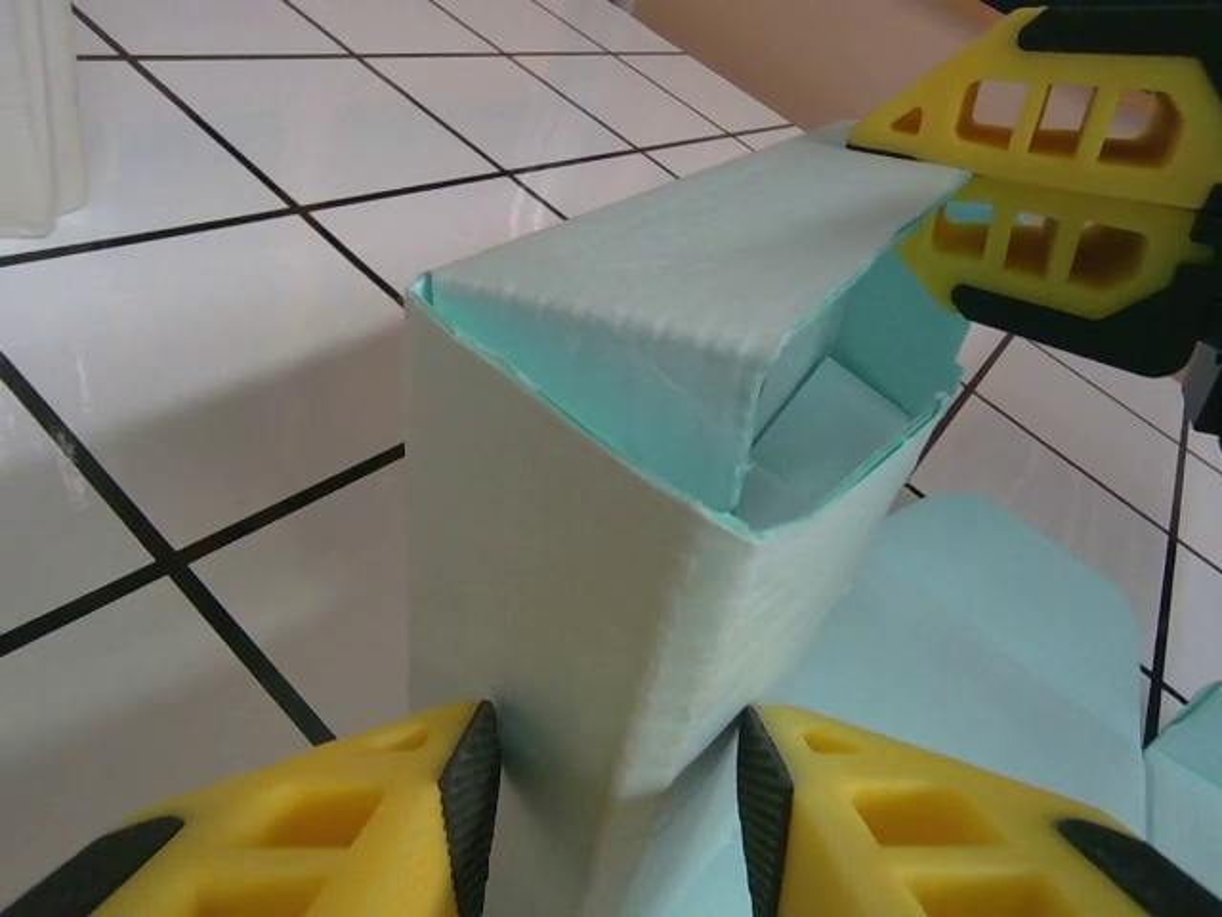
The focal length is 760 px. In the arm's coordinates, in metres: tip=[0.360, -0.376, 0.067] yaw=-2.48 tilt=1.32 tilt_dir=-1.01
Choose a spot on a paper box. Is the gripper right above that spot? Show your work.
Paper box: at (676, 396)
Spot straight below the gripper: (618, 737)
Error right in the image ≈ -0.013 m (as if seen from straight overhead; perspective puts the point's pixel right of the landing spot)
Error up in the image ≈ 0.006 m
Image right, in the arm's axes = (cos(yaw), sin(yaw)) = (cos(-2.48), sin(-2.48)) = (-0.789, -0.614)
Image up, in the arm's axes = (-sin(yaw), cos(yaw)) = (0.614, -0.789)
Move = error right × image right + error up × image up = -0.013 × (-0.789, -0.614) + 0.006 × (0.614, -0.789) = (0.014, 0.003) m
Target = tip + move = (0.360, -0.376) + (0.014, 0.003) = (0.374, -0.373) m
Length of the move = √(0.014² + 0.003²) = 0.014 m
Lined up (within 0.02 m)? 0.014 < 0.02, so yes
